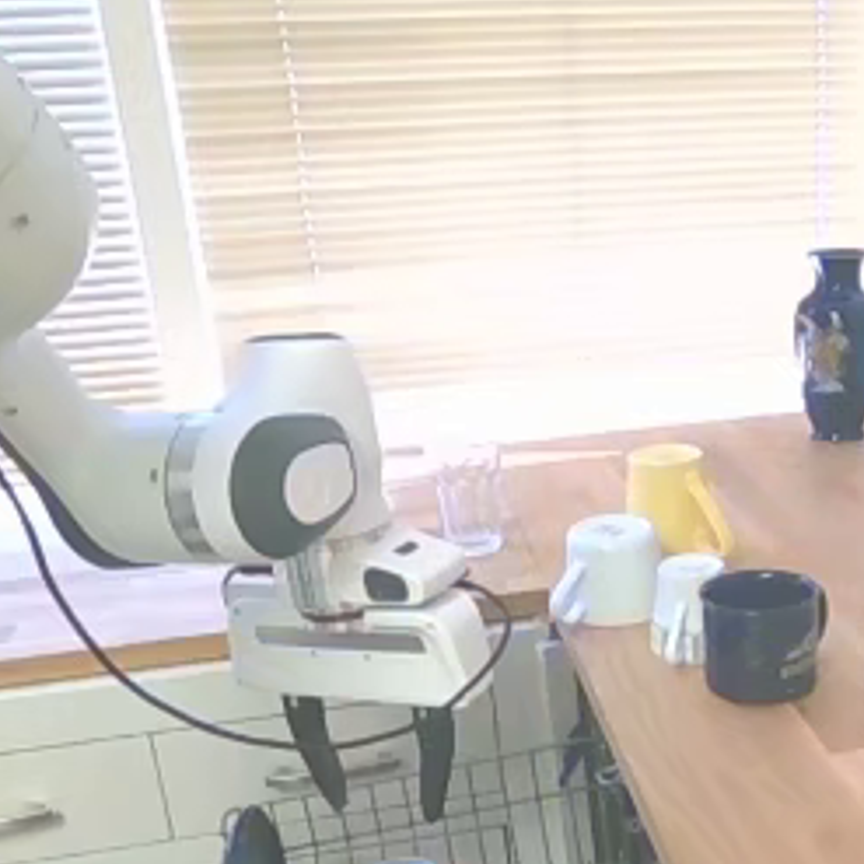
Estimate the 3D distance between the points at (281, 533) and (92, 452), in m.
0.129
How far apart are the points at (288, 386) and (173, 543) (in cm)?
12.0
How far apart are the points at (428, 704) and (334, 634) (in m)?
0.083
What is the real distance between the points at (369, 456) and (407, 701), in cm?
17.3
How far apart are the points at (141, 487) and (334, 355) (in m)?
0.152
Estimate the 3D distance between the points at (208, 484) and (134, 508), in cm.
5.7
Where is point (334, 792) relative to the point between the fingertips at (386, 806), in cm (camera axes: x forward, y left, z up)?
0.6, 4.0, 1.0
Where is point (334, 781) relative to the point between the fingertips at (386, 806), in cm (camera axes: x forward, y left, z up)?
0.6, 4.0, 1.8
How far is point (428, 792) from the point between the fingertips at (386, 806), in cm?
5.4
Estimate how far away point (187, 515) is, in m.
0.811
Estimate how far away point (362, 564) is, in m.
0.904
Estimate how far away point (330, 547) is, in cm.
90.5
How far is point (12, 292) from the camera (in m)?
0.648
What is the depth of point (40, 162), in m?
0.626
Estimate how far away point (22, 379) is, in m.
0.773
